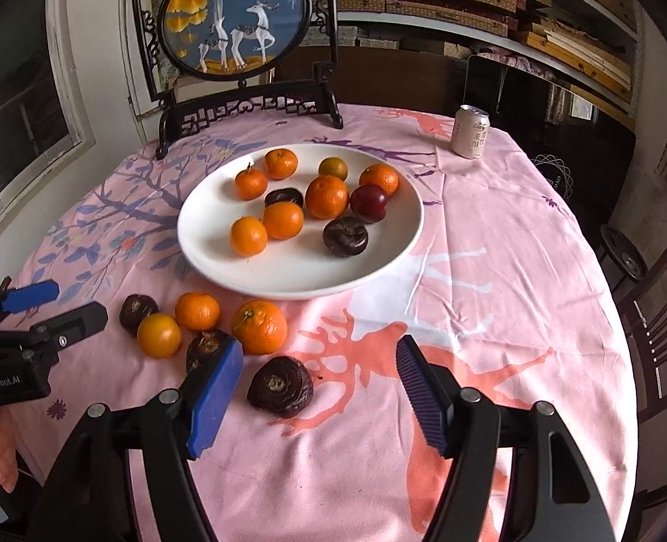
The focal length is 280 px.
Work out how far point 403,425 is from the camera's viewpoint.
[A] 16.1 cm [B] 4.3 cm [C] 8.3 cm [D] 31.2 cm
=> [A] 16.1 cm
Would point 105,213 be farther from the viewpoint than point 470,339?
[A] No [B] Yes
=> [B] Yes
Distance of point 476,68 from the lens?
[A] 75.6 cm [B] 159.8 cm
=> [A] 75.6 cm
